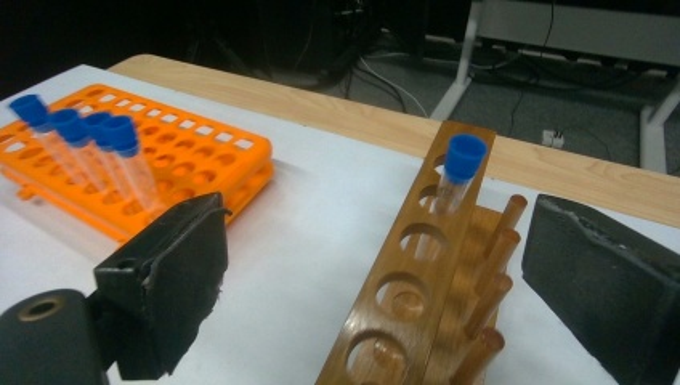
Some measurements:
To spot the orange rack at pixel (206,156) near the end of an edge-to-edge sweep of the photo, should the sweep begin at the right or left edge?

right

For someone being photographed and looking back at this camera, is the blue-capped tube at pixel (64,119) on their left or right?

right

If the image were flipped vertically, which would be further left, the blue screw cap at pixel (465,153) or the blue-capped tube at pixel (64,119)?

the blue-capped tube

